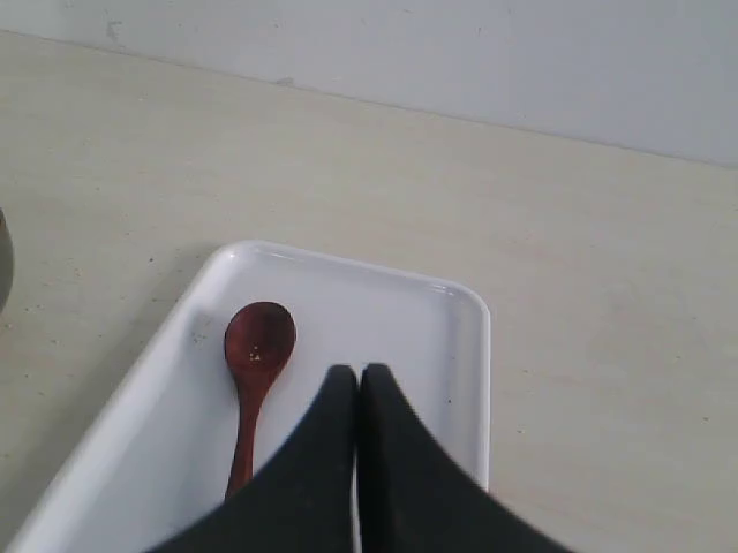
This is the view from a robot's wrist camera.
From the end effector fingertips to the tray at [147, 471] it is 20.6 centimeters.
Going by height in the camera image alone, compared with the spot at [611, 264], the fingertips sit lower.
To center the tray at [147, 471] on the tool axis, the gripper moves 10.5 centimeters left and 12.6 centimeters down.
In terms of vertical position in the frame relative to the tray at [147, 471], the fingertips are further up.
